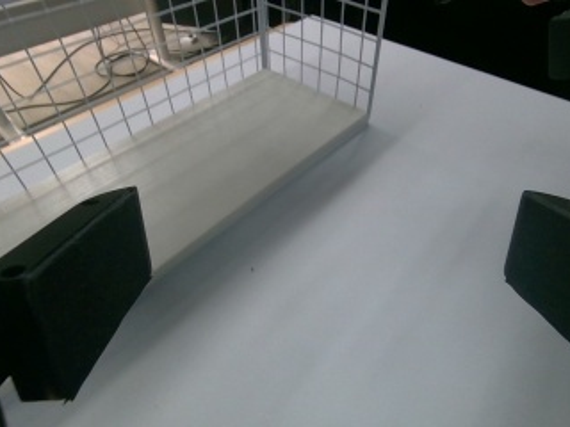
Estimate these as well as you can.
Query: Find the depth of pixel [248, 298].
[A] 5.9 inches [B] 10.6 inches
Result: [B]
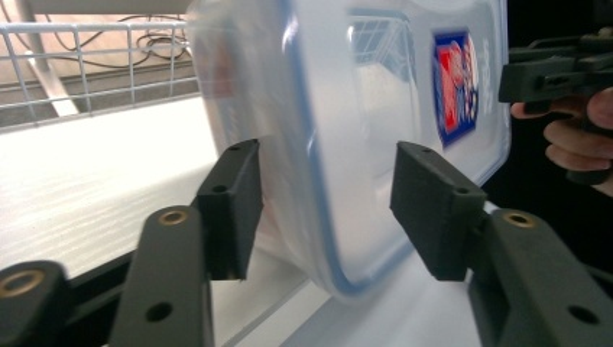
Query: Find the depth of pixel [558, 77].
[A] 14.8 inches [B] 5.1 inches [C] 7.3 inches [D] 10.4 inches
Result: [C]
